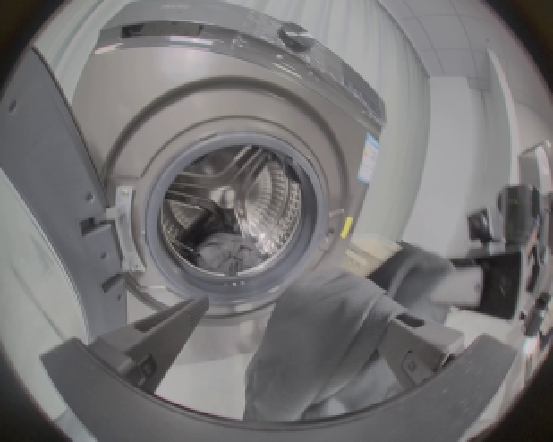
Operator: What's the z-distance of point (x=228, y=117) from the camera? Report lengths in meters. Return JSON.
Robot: {"result_m": 0.171}
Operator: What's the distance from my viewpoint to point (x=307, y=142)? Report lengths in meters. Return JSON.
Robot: {"result_m": 0.236}
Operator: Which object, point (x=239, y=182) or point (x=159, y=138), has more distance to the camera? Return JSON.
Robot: {"result": "point (x=239, y=182)"}
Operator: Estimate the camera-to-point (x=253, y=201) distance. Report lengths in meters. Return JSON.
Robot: {"result_m": 0.548}
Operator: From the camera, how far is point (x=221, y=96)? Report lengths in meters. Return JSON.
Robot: {"result_m": 0.153}
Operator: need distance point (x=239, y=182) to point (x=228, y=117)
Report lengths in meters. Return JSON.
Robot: {"result_m": 0.320}
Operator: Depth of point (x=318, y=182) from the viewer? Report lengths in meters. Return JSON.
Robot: {"result_m": 0.269}
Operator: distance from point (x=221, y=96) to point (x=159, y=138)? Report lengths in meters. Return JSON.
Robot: {"result_m": 0.095}
